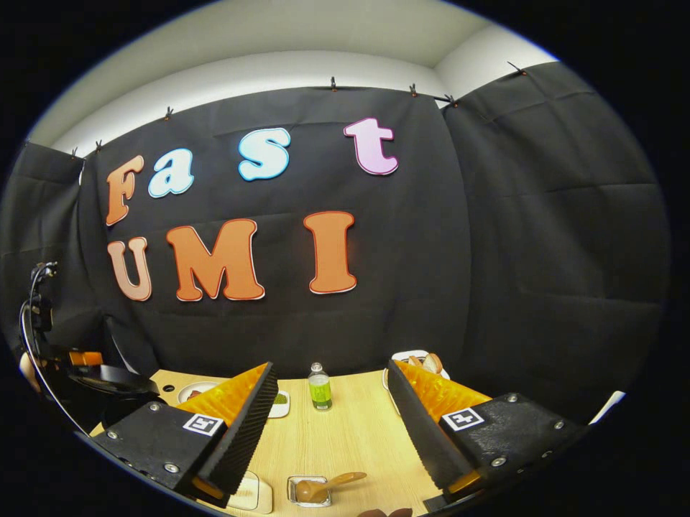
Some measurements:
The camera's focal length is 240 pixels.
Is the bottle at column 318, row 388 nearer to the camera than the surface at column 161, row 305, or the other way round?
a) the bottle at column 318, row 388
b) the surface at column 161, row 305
a
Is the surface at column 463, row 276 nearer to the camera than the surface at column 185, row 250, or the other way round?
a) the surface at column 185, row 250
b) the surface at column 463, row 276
a
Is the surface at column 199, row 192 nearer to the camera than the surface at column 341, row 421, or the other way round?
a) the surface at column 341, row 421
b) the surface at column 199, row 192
a
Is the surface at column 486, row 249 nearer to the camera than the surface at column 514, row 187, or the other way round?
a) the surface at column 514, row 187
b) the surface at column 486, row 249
a
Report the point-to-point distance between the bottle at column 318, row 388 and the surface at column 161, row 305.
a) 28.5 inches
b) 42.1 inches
a
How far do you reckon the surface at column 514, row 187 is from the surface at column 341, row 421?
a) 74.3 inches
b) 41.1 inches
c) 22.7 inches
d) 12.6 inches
b
